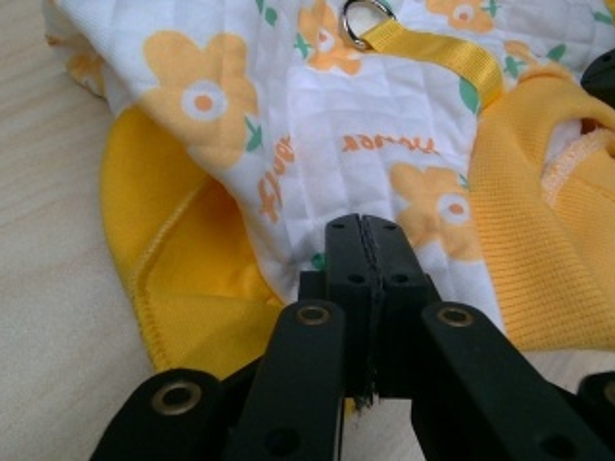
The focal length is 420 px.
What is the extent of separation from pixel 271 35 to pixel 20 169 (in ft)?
0.257

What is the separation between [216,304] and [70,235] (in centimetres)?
4.9

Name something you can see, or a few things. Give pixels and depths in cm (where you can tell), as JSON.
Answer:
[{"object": "garment", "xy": [350, 116], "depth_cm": 10.4}, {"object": "metal ring", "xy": [360, 22]}]

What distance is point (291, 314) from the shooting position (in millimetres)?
69

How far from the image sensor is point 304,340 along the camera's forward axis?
0.063 meters

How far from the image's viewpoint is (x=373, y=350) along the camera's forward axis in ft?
0.252

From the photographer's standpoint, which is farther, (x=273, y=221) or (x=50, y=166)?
(x=50, y=166)

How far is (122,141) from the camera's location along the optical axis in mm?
96

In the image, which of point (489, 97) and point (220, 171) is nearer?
point (220, 171)

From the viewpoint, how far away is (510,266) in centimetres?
8.7

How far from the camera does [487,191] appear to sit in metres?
0.097

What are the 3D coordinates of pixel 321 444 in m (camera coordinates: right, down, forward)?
(0.002, 0.024, 0.047)

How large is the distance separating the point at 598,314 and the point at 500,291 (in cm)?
1.8

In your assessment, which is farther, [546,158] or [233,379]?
[546,158]

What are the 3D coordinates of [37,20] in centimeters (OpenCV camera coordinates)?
(-9.0, -7.1, 14.3)

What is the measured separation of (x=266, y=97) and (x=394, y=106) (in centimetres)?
3.4

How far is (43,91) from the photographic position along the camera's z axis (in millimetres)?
130

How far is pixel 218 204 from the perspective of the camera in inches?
3.89
